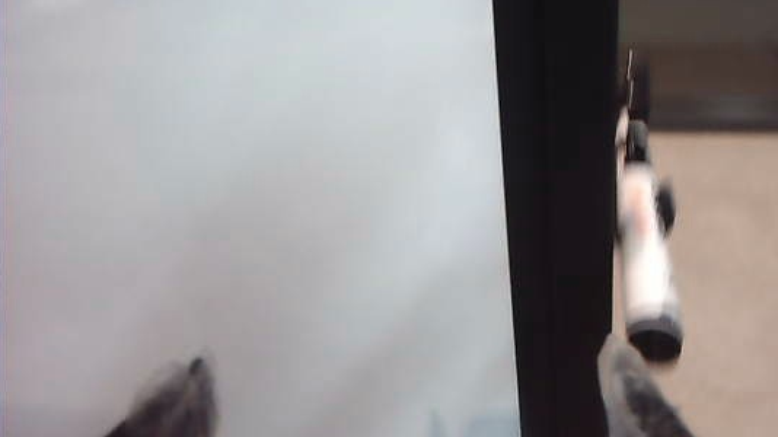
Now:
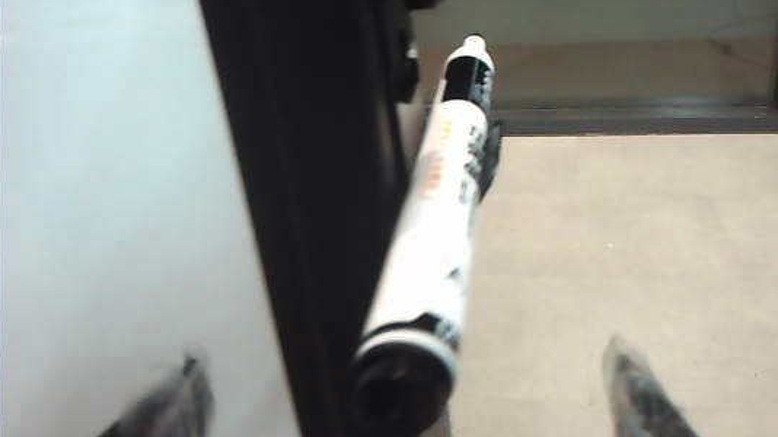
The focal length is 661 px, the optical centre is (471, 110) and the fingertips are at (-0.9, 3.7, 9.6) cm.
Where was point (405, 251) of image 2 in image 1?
[642, 272]
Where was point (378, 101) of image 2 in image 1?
[612, 186]
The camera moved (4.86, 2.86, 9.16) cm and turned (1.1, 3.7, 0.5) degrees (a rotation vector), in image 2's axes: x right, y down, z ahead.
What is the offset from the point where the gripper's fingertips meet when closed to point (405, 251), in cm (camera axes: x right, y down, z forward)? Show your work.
Same point in image 1: (642, 272)
Lens distortion: small
With the camera's turn undone = (642, 272) rotated by (-1.1, -3.7, -0.5) degrees = (599, 282)
Parallax in x = 599 - 405 = 194 px
Pixels from centre = 599 - 471 = 128 px
Depth = (focal length × move right - pixels from centre × move ahead) / parallax = (661 × 4.86 - 128 × 9.16) / 194 = (3212.46 - 1172.48) / 194 = 2039.98 / 194 = 10.5 cm
Right of the camera = (x - centre x) × depth / focal length = (405 - 471) × 10.5 / 661 = -1.0 cm
Down from the camera = (y - centre y) × depth / focal length = (251 - 110) × 10.5 / 661 = 2.2 cm
From the fingertips = (right, down, depth) - fingertips = (-1.0, 2.2, 10.5) - (-0.9, 3.7, 9.6) = (-0.1, -1.5, 0.9) cm
Between the fingers? no
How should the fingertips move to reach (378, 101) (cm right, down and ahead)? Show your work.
Same point in image 1: (612, 186)
Lens distortion: small
With the camera's turn undone = (612, 186) rotated by (-1.1, -3.7, -0.5) degrees = (569, 197)
Parallax in x = 569 - 378 = 191 px
Pixels from centre = 569 - 471 = 98 px
Depth = (focal length × move right - pixels from centre × move ahead) / parallax = (661 × 4.86 - 98 × 9.16) / 191 = (3212.46 - 897.68) / 191 = 2314.78 / 191 = 12.1 cm
Right of the camera = (x - centre x) × depth / focal length = (378 - 471) × 12.1 / 661 = -1.7 cm
Down from the camera = (y - centre y) × depth / focal length = (101 - 110) × 12.1 / 661 = -0.2 cm
From the fingertips = (right, down, depth) - fingertips = (-1.7, -0.2, 12.1) - (-0.9, 3.7, 9.6) = (-0.8, -3.9, 2.5) cm
Between the fingers? no
